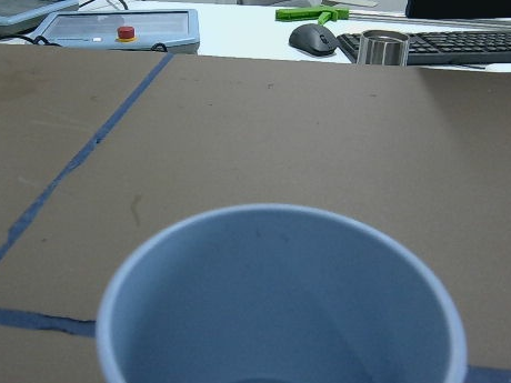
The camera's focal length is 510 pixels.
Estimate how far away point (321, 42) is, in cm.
91.4
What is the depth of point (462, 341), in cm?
11.4
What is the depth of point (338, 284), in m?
0.165
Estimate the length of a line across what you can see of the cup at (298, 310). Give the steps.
Physical size ≈ 8.4 cm
Opposite edges: (99, 310), (456, 310)
Size in the image = 456 - 99 = 357 px
